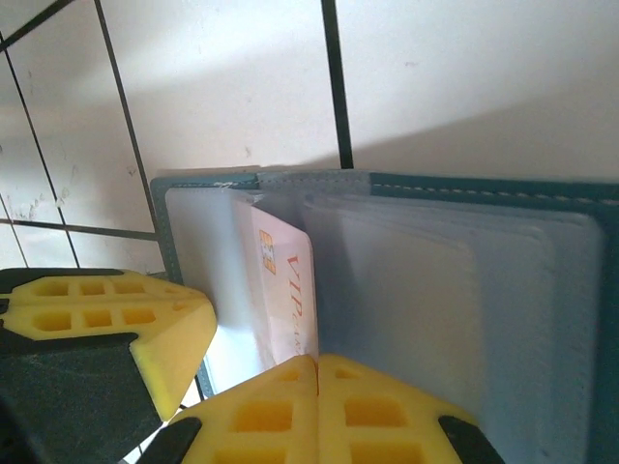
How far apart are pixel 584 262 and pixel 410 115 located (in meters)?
0.046

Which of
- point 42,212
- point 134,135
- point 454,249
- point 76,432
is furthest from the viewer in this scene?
point 42,212

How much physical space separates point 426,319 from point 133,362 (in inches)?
3.32

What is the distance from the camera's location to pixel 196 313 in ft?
0.448

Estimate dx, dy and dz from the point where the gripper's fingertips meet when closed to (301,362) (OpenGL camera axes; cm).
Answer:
(-0.4, 0.6, 0.8)

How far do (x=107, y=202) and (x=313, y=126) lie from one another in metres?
0.130

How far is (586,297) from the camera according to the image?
73 millimetres

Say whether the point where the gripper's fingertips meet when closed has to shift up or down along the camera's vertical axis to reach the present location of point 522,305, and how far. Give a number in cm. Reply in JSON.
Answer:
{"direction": "up", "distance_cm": 1.9}

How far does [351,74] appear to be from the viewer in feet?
0.304

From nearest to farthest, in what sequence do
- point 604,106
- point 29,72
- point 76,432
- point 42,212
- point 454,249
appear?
point 604,106
point 454,249
point 76,432
point 29,72
point 42,212

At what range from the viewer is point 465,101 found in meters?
0.080

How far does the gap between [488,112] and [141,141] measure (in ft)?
0.424

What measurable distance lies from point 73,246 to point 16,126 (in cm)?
7.7

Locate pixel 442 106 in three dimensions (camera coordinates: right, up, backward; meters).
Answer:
(0.029, 0.028, -0.083)

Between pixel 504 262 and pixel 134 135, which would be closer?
pixel 504 262

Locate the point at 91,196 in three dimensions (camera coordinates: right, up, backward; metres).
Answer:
(-0.112, 0.020, -0.195)

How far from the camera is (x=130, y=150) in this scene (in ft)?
0.526

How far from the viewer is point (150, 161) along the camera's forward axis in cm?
15.4

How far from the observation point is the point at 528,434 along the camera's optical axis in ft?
0.290

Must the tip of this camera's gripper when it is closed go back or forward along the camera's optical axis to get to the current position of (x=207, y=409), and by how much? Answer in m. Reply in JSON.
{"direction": "back", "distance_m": 0.027}

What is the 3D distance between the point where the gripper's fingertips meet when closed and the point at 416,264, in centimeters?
3.7

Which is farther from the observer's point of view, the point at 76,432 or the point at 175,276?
the point at 175,276

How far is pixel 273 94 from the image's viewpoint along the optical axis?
10.8cm

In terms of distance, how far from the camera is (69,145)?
7.53 inches

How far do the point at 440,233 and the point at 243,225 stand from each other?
0.063 m

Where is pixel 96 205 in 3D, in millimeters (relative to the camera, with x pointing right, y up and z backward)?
(-109, 16, -195)
